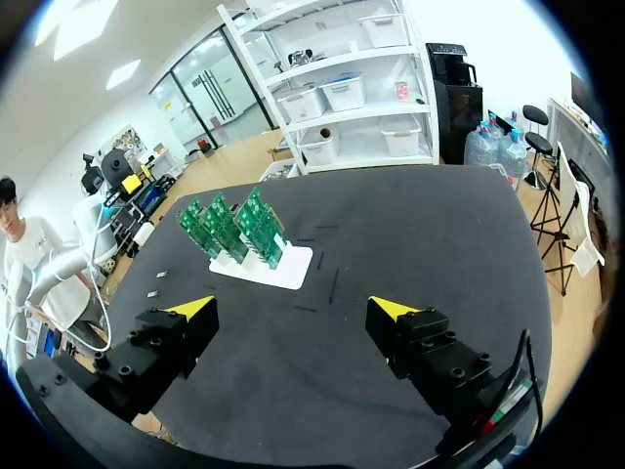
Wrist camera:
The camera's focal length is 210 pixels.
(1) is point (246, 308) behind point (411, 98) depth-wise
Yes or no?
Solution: no
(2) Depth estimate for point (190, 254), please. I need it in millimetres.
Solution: about 491 mm
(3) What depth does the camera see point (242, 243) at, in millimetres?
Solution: about 361 mm
